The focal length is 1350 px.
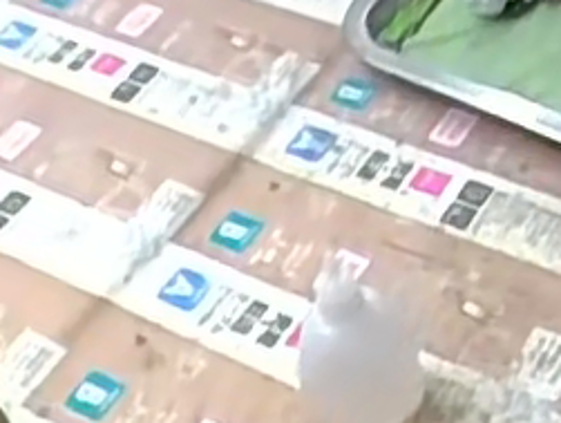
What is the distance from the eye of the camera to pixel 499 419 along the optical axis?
503mm

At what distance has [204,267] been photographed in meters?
0.58

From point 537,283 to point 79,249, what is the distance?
0.20m

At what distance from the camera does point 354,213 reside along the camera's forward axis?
588 millimetres

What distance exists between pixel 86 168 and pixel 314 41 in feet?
0.41

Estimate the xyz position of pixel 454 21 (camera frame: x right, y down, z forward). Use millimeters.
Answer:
(83, -91, 635)

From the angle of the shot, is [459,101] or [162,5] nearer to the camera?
[459,101]

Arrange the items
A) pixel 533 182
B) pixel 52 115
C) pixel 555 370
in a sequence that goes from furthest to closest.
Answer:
1. pixel 52 115
2. pixel 533 182
3. pixel 555 370

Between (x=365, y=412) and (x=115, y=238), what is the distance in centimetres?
15.3

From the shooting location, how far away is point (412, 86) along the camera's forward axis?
2.006 feet

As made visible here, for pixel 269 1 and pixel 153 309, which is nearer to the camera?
pixel 153 309

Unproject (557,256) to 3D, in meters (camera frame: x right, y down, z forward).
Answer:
(0.114, 0.019, 0.550)

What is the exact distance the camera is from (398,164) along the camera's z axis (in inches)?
23.63

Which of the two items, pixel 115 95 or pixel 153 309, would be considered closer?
pixel 153 309

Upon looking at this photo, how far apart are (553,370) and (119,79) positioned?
0.889 ft

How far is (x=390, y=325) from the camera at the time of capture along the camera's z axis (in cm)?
49.1

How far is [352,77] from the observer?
62.8 cm

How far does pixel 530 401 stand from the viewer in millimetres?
506

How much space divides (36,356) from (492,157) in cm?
21.0

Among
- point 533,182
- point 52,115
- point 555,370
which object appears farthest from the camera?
point 52,115

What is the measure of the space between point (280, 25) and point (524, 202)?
0.556 ft

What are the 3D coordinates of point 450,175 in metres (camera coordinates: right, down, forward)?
(0.074, -0.016, 0.586)

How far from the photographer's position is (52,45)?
2.264 ft
